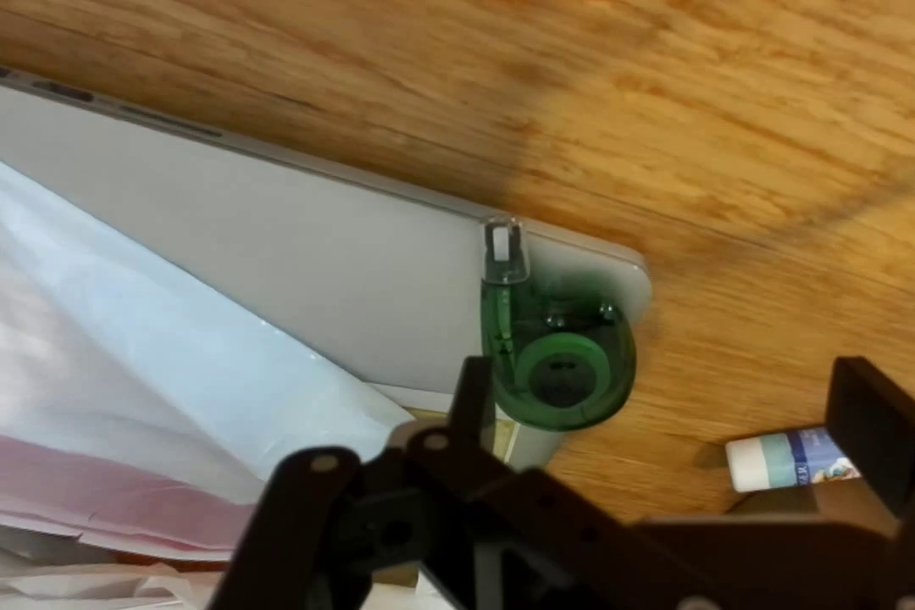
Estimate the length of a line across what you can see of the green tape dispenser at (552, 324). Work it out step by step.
True span: about 4.7 cm
Edges: (481, 324), (629, 324)
Span in pixels = 629 - 481 = 148 px
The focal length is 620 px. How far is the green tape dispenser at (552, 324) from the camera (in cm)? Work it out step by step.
Depth = focal length * true span / span in pixels = 620 * 4.7 / 148 = 19.7 cm
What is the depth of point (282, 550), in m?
0.087
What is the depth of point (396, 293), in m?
0.209
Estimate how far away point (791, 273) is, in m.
0.218
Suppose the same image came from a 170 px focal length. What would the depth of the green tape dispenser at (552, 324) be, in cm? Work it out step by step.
Depth = focal length * true span / span in pixels = 170 * 4.7 / 148 = 5.4 cm
